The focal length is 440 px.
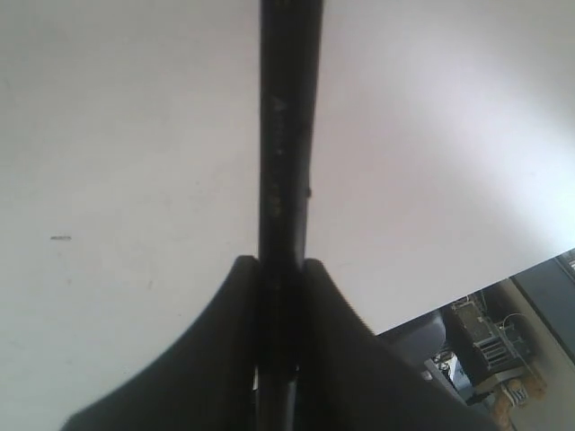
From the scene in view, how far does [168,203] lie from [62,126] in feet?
0.18

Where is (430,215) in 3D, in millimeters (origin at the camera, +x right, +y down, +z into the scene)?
(88, 12, 271)

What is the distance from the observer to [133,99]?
0.15 m

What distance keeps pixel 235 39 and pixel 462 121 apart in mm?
127

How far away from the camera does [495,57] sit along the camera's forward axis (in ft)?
0.65

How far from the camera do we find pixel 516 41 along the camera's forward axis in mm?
197

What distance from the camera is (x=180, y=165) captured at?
0.18 meters

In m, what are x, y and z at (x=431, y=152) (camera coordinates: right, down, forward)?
(0.075, -0.022, 0.228)

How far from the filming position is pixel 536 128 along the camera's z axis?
24.8 cm

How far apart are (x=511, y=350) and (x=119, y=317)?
2300 mm

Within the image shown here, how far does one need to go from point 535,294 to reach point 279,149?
7.518ft

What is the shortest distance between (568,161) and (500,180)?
0.05 meters

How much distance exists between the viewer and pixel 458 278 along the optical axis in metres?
0.35

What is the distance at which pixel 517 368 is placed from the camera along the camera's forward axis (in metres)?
2.10

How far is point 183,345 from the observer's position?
0.08 metres

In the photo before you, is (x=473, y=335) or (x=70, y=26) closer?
(x=70, y=26)

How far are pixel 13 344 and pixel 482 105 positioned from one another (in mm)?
256

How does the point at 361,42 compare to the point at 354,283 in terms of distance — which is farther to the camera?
the point at 354,283

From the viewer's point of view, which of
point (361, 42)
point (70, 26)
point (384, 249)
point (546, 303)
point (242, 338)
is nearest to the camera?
point (242, 338)

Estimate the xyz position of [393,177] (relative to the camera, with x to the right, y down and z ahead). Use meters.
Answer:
(0.056, -0.009, 0.232)

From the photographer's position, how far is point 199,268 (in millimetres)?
227

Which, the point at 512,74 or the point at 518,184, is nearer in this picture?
the point at 512,74

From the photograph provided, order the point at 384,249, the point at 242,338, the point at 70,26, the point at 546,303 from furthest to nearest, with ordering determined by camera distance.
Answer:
1. the point at 546,303
2. the point at 384,249
3. the point at 70,26
4. the point at 242,338
